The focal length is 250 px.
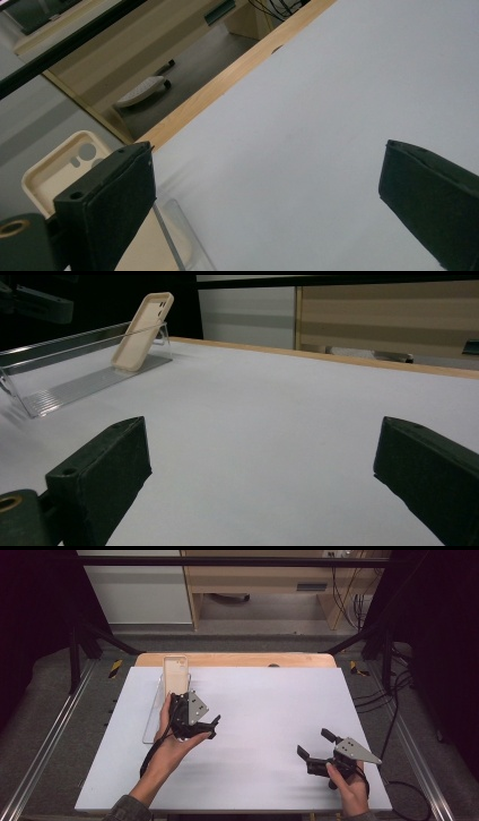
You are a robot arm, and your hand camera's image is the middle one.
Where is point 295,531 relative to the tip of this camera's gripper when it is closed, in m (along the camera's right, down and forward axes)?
(0.029, 0.073, 0.051)

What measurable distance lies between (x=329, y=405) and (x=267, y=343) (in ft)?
4.663

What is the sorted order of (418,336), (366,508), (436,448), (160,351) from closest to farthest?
(436,448) → (366,508) → (160,351) → (418,336)

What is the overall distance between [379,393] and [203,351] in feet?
1.162

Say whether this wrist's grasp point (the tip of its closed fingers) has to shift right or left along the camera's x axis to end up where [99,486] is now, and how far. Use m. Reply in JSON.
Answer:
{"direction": "left", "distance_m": 0.045}

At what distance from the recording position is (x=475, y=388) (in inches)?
11.98

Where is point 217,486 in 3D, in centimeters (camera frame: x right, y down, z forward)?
(-1.7, 6.3, 20.3)

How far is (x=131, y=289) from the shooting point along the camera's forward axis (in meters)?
1.203

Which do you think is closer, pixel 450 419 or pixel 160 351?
pixel 450 419

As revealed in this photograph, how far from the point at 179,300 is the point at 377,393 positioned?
1.412 metres

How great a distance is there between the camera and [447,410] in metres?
0.270

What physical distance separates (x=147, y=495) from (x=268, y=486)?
99 millimetres

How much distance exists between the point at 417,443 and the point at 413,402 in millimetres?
259

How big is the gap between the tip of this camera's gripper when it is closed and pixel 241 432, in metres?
0.155

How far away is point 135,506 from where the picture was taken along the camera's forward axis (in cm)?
19.2

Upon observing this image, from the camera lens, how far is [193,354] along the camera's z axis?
520 millimetres

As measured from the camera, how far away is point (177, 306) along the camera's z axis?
145.7 cm

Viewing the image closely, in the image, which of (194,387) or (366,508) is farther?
(194,387)

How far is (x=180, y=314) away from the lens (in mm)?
1493

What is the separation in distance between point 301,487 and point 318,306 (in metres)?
1.421

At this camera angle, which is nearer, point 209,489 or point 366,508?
point 366,508

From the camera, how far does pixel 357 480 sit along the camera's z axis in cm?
19.7

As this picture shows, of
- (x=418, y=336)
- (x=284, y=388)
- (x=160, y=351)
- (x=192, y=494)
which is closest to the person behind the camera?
(x=192, y=494)

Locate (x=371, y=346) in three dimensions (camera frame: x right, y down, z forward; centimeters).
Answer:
(73.2, -35.6, 134.4)

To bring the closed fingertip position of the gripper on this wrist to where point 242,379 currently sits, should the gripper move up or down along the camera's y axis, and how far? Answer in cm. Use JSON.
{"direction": "up", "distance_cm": 5.8}

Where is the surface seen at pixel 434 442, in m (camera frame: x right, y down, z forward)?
(0.062, 0.010, 0.076)

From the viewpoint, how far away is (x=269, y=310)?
5.013 ft
